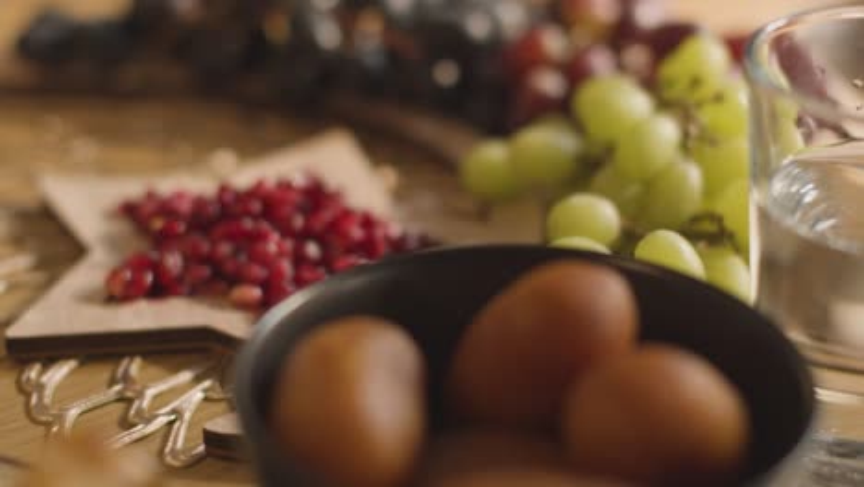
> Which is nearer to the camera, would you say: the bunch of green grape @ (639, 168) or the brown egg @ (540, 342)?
the brown egg
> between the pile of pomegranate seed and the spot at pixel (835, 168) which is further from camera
the pile of pomegranate seed
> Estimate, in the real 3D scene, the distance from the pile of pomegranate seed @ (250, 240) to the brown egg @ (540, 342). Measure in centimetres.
23.0 cm
